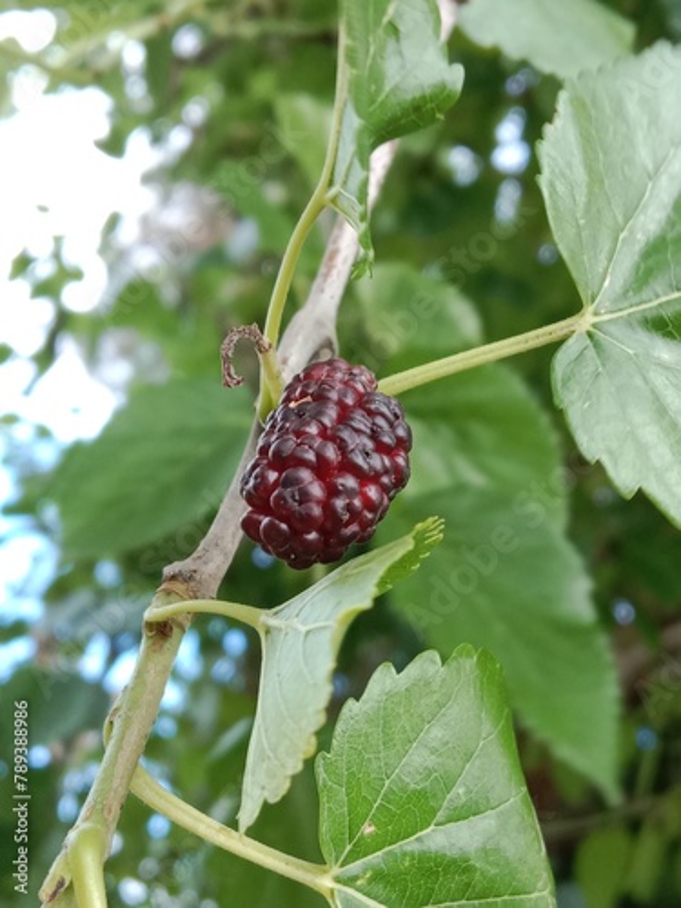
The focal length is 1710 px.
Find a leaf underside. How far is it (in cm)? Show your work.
Position in the image: (315, 661)
Edges: (238, 818), (431, 520)
Apparent span = √((431 - 238)² + (818 - 520)²) = 355 px
Physical span ≈ 3.1 cm
Distance = focal length × physical span / apparent span = 1710 × 3.1 / 355 = 14.9 cm
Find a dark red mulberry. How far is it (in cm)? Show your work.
Position in the image: (325, 465)
Edges: (284, 560), (367, 369)
Apparent span = √((367 - 284)² + (560 - 369)²) = 208 px
Physical span ≈ 2.1 cm
Distance = focal length × physical span / apparent span = 1710 × 2.1 / 208 = 17.3 cm
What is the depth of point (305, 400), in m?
0.17
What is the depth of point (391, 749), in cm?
17.3
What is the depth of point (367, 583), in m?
0.15
